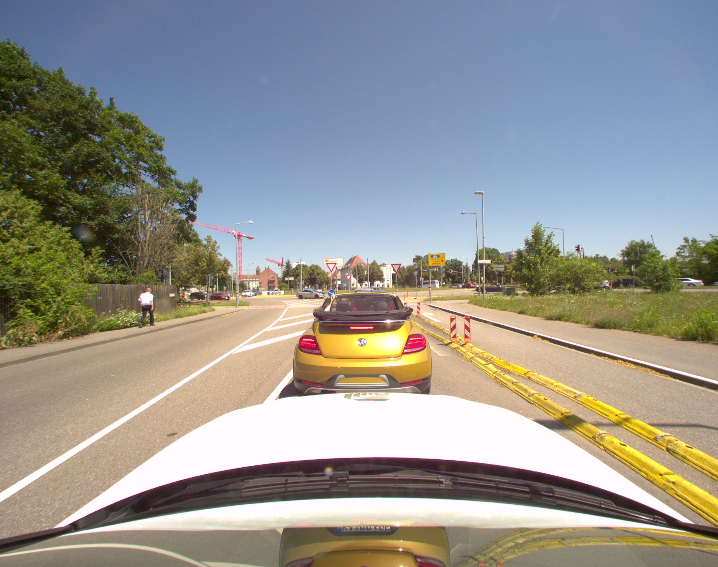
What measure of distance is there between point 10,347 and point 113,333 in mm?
2843

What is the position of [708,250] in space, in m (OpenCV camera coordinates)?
(51.67, -4.71, 40.95)

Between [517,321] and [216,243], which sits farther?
[216,243]

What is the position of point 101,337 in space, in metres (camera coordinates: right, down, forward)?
(-9.27, 1.95, 10.37)

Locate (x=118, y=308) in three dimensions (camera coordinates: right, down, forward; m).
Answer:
(-11.53, 1.21, 13.80)

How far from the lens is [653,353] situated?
546cm

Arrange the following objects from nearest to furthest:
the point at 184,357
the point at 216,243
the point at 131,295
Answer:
1. the point at 184,357
2. the point at 131,295
3. the point at 216,243

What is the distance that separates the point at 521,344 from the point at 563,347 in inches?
34.5

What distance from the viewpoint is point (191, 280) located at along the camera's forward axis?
40.4m

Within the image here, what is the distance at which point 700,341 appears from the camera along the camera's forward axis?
6.10m

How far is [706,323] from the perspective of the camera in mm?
6229

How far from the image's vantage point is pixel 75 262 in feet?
43.5

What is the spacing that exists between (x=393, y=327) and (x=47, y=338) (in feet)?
40.7

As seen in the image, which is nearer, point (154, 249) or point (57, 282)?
point (57, 282)

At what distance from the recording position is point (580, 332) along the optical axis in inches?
313

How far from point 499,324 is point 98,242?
2158 cm

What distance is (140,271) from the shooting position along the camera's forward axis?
1739 cm

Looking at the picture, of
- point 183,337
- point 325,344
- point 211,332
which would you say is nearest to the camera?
point 325,344

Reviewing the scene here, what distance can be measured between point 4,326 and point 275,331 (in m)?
8.29

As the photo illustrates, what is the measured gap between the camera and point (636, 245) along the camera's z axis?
7049 cm

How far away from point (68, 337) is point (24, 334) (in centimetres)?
152

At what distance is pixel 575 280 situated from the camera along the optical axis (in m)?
22.7
